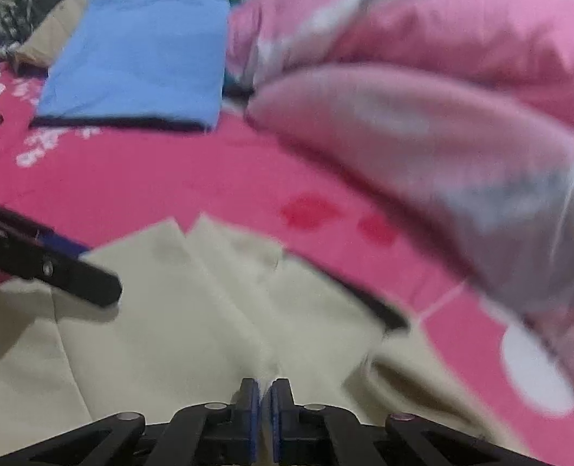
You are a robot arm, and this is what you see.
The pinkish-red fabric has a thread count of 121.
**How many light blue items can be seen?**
There is one light blue item.

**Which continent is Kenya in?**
Africa

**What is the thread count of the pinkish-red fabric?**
The thread count of the pinkish-red fabric is 121.

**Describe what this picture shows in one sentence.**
A rumpled cream cloth lies on a pinkish-red patterned fabric, with a light blue item at the top left, shiny pink material at the top right, and black gripper parts at the left and bottom edges.

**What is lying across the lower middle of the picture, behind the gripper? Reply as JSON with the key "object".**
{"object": "cream cloth, apparently a garment"}

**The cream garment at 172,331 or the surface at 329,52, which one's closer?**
The cream garment at 172,331

